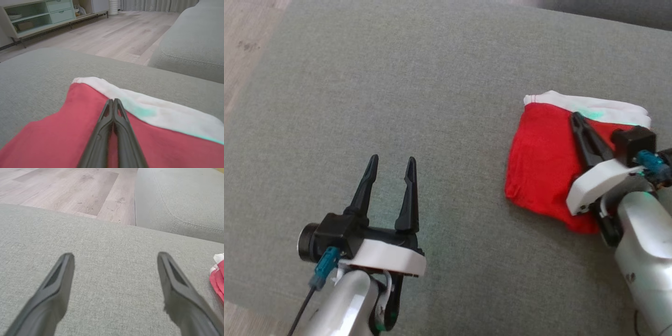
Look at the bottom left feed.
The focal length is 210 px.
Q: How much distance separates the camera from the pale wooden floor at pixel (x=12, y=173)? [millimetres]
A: 1667 mm
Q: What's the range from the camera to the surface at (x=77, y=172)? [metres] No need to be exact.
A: 2.02 m
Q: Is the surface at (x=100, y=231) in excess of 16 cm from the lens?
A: Yes
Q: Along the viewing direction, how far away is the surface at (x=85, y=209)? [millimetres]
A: 1323 mm
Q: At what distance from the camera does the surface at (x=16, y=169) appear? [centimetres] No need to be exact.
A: 176 cm
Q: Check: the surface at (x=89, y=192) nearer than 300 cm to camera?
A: Yes
